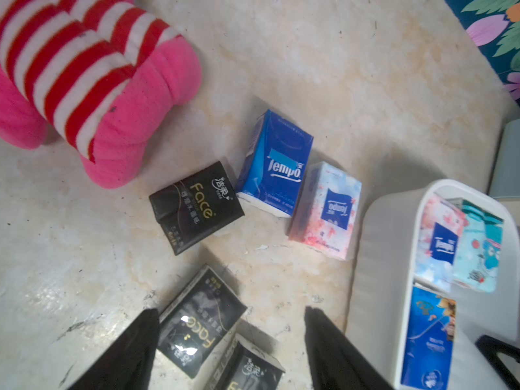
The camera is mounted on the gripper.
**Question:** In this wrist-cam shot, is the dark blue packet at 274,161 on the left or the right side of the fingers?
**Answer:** Right

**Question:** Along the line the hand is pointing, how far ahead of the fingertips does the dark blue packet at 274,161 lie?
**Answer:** 11.3 cm

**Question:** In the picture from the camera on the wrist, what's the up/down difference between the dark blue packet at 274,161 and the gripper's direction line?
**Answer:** Up by 2.9 cm

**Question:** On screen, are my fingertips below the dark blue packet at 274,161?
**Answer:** Yes

